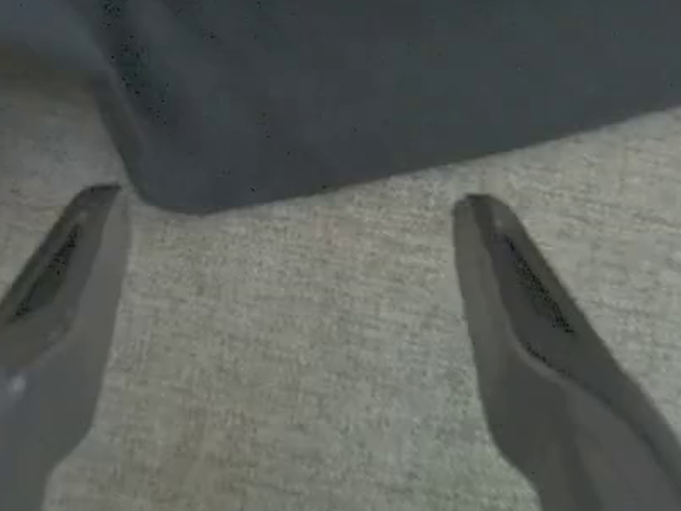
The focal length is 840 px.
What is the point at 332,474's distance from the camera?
128mm

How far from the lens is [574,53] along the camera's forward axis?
134 millimetres

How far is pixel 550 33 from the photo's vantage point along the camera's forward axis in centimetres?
13.3

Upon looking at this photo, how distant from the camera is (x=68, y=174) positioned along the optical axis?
0.136m

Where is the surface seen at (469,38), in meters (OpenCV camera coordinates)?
(0.020, -0.034, 0.132)

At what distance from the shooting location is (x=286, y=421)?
12.8cm

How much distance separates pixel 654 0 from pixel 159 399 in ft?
0.322

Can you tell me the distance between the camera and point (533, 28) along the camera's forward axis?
13.3 cm

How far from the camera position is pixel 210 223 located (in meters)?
0.132

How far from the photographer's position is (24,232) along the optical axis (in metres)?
0.134

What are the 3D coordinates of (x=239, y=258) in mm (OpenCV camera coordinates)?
(-16, 0, 131)

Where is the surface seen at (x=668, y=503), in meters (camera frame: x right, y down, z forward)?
(0.026, 0.019, 0.072)

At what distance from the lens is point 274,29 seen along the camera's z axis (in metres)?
0.131

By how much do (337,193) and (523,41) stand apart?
1.49 inches
